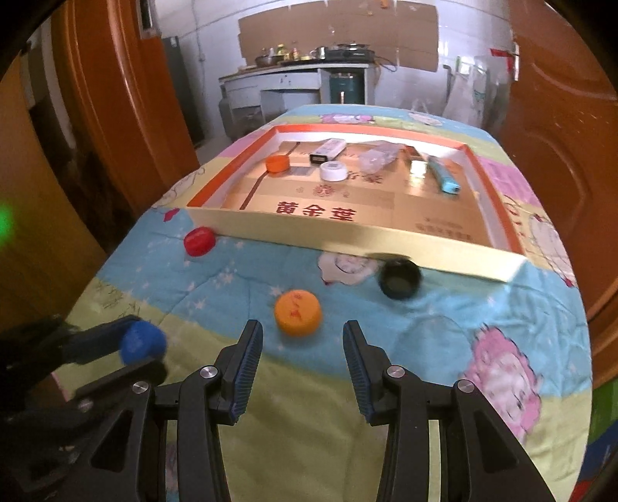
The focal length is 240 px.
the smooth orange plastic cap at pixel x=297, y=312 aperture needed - 0.03 m
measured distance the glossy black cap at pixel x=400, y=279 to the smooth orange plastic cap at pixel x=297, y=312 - 0.07 m
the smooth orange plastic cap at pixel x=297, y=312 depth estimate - 0.14 m
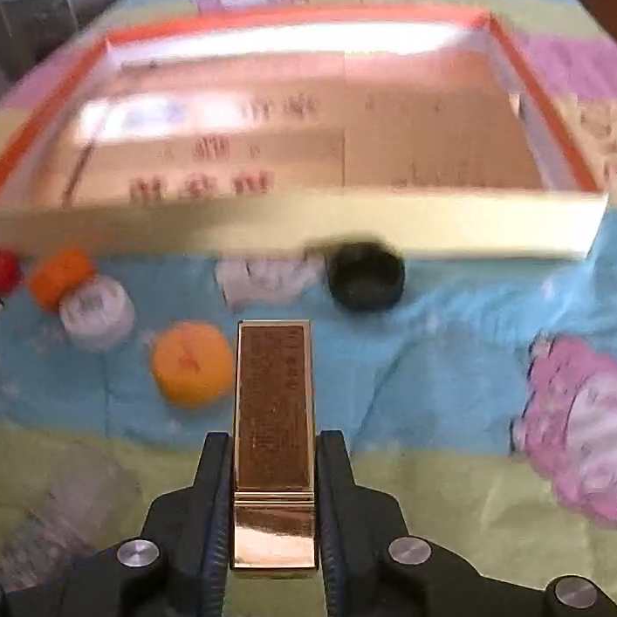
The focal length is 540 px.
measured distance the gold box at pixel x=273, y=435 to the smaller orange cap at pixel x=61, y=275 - 0.13 m
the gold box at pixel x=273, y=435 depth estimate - 0.11 m
